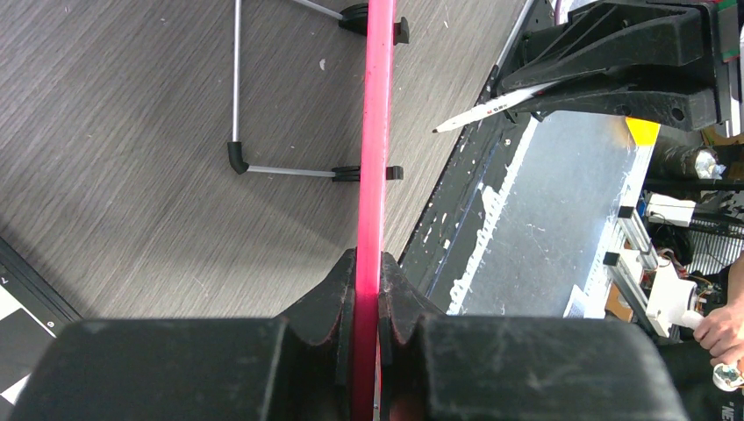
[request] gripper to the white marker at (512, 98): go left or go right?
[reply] In the photo, the white marker at (512, 98) is found to the right of the gripper.
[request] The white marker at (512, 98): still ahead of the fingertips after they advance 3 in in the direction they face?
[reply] yes
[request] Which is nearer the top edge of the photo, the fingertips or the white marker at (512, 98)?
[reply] The white marker at (512, 98) is closer to the top edge than the fingertips.
